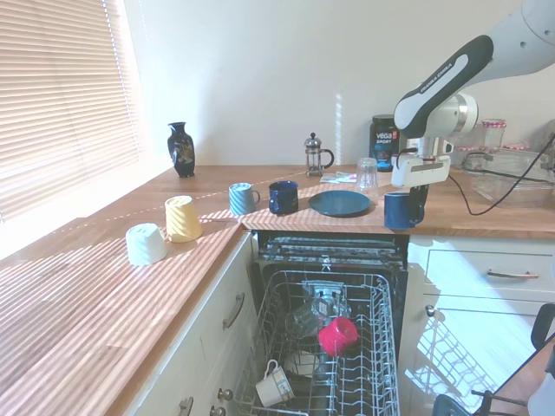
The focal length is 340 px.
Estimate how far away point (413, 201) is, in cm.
91.6
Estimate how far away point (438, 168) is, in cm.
90.7
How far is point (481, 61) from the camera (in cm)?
57.6
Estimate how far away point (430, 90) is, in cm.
67.4
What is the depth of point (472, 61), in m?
0.586
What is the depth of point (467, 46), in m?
0.596
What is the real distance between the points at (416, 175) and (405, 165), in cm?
5.5
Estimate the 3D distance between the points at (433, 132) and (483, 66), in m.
0.180
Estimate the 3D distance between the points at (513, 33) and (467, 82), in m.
0.094
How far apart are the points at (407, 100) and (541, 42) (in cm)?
25.0
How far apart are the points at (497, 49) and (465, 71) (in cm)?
5.3
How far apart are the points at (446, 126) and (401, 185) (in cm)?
17.0
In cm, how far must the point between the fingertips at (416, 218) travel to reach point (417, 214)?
2.2
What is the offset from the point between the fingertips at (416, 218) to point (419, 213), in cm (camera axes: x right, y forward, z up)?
0.0, -1.7, 1.4
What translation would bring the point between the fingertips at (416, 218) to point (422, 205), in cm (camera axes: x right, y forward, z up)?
0.9, -1.7, 3.5
